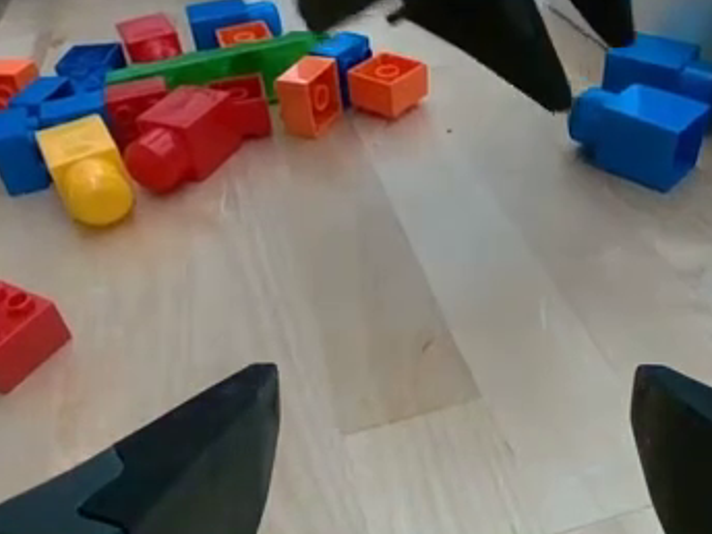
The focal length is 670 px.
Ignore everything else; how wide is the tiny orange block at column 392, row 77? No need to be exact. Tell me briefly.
2 inches or so.
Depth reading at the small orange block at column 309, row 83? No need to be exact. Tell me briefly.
Somewhere near 14 inches.
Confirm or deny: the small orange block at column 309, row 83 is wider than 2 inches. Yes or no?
no
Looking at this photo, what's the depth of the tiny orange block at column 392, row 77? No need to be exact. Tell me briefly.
It's about 14 inches away.
